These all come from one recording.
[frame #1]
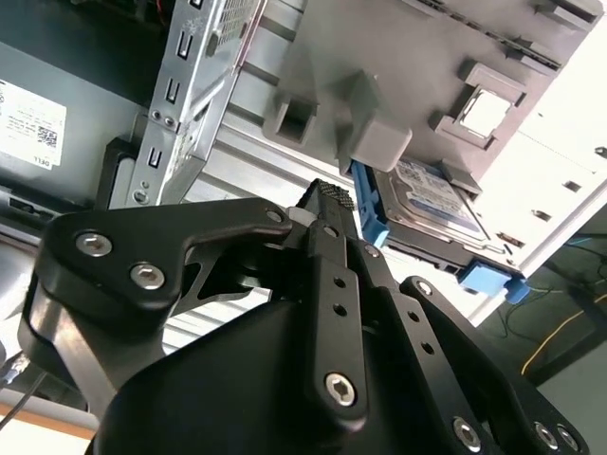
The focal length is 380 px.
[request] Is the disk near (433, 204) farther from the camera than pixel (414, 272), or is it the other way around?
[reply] pixel (414, 272)
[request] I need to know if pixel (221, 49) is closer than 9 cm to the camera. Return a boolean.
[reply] false
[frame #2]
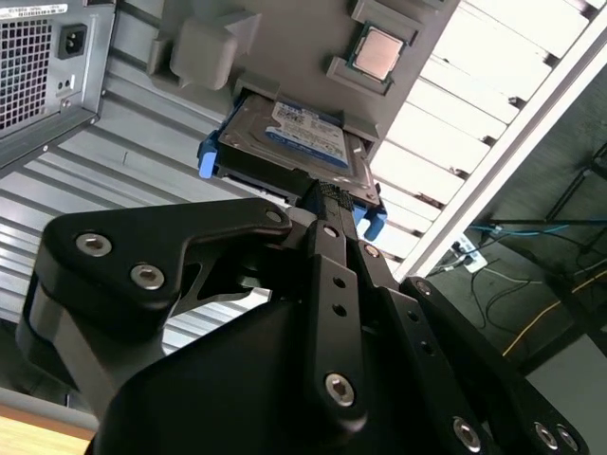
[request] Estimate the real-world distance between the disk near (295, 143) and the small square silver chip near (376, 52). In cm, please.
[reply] about 12.0 cm
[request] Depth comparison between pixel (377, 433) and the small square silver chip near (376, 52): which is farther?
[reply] the small square silver chip near (376, 52)
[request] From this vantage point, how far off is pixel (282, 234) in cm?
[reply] about 10.9 cm
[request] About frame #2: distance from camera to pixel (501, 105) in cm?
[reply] about 34.1 cm
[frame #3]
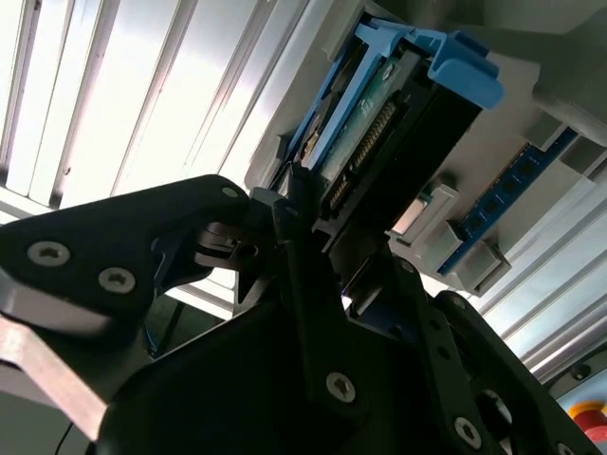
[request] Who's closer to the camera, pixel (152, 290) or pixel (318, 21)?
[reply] pixel (152, 290)
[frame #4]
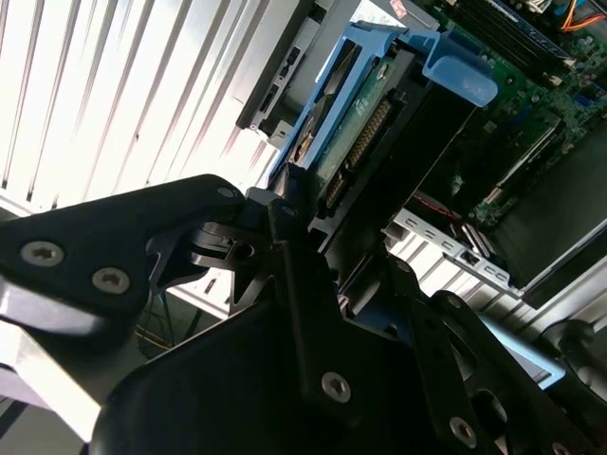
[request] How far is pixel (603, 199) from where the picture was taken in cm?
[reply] about 37.4 cm
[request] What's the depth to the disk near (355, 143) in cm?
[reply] about 12.5 cm
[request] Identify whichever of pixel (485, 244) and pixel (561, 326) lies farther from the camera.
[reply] pixel (561, 326)
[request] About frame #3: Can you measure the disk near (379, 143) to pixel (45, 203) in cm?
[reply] about 29.6 cm
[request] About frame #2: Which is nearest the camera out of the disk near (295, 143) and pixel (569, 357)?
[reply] the disk near (295, 143)
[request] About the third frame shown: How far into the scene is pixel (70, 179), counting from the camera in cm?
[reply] about 28.2 cm
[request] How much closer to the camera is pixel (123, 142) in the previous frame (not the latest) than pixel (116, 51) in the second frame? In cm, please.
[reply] 6.4 cm
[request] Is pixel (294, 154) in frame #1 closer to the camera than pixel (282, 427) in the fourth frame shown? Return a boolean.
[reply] false
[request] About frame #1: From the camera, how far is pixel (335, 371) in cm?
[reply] about 6.6 cm
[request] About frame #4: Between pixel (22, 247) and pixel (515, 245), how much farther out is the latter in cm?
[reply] about 39.9 cm
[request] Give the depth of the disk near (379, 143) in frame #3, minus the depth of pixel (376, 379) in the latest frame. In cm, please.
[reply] 2.5 cm
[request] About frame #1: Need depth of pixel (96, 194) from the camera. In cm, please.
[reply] about 22.4 cm
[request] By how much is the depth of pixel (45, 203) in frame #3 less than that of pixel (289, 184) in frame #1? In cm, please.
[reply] 9.9 cm
